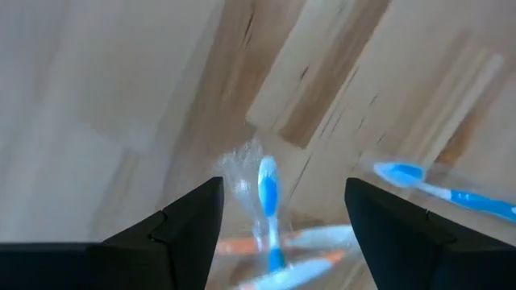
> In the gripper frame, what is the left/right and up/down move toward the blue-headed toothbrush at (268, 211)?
0.4 cm left; 4.5 cm down
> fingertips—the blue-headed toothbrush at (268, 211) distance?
7.0 cm
